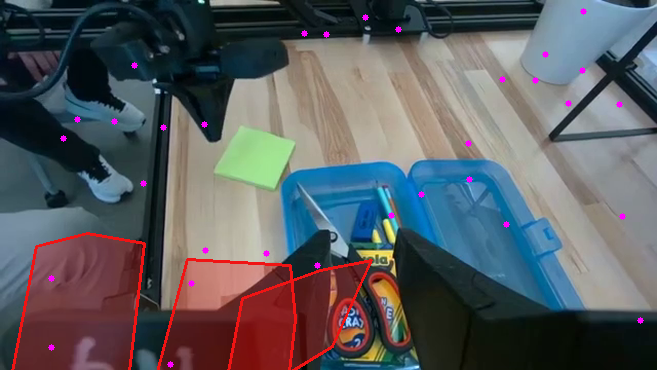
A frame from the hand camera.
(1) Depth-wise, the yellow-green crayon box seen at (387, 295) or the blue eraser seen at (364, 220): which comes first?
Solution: the yellow-green crayon box
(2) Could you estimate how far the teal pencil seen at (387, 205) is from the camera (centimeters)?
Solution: 37.6cm
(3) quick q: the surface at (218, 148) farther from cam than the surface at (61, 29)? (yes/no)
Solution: no
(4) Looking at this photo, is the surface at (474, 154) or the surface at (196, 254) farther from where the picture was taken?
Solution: the surface at (474, 154)
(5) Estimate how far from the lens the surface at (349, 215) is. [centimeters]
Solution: 37.9cm
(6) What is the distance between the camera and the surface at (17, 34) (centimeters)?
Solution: 47.3cm
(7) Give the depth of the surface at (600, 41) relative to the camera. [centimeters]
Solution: 47.6cm
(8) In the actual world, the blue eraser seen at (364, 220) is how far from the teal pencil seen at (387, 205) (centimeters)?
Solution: 3.3cm
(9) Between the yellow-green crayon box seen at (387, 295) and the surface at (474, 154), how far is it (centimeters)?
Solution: 26.0cm
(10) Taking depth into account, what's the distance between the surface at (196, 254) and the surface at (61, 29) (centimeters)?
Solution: 42.7cm
